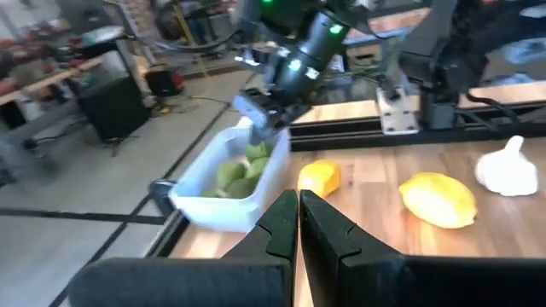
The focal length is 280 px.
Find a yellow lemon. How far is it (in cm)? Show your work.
Position in the image: (438, 199)
Edges: (429, 223), (447, 177)
Size in pixels = √((447 − 429)² + (223 − 177)²) = 49 px
True size ≈ 5.4 cm
Depth = focal length × true size ÷ size in pixels = 280 × 5.4 ÷ 49 = 30.9 cm
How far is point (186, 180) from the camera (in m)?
0.402
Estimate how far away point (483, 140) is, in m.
0.403
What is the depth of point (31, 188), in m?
2.700
